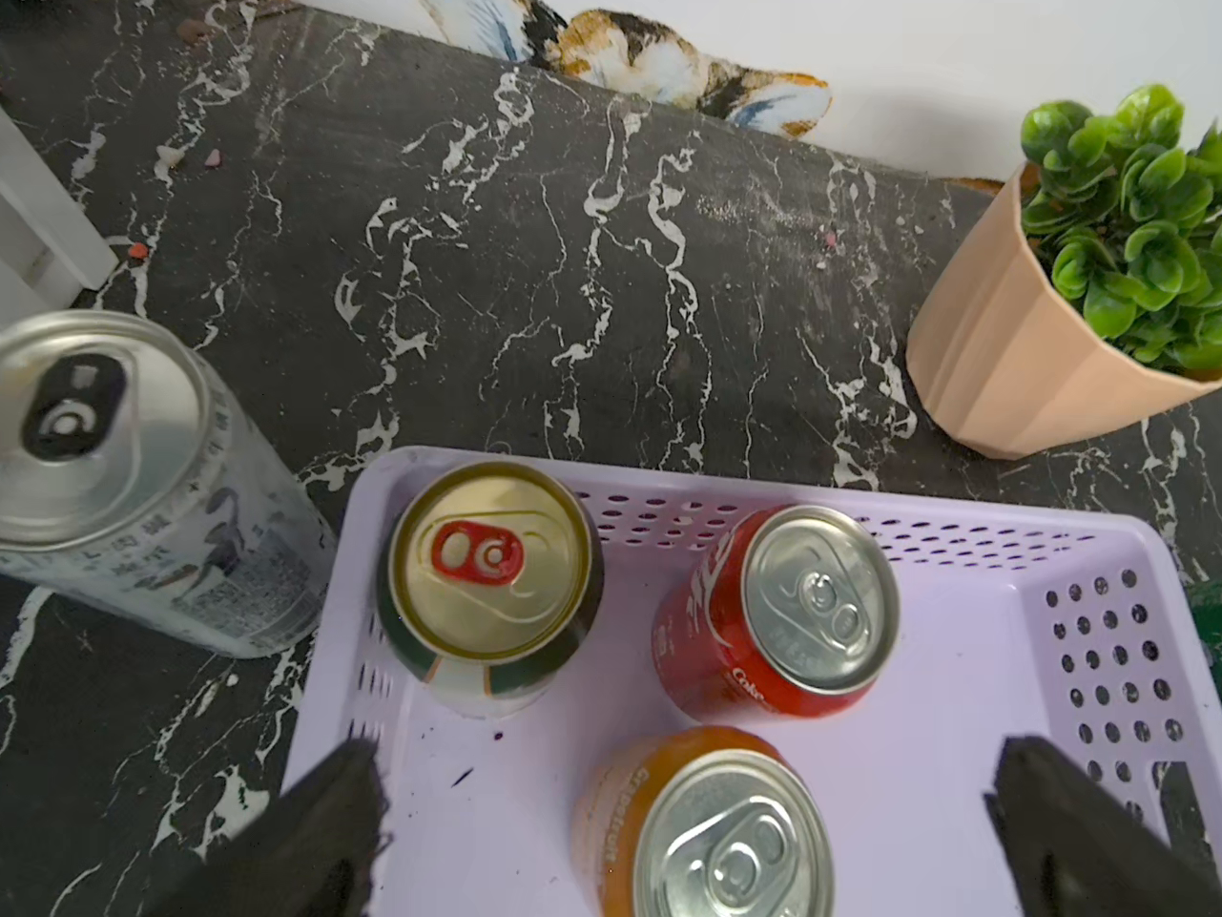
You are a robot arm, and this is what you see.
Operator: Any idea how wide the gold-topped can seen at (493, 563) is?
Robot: 6.0 cm.
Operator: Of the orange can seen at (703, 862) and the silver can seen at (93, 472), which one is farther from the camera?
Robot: The orange can.
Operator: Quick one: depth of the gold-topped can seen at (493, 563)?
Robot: 18.0 cm.
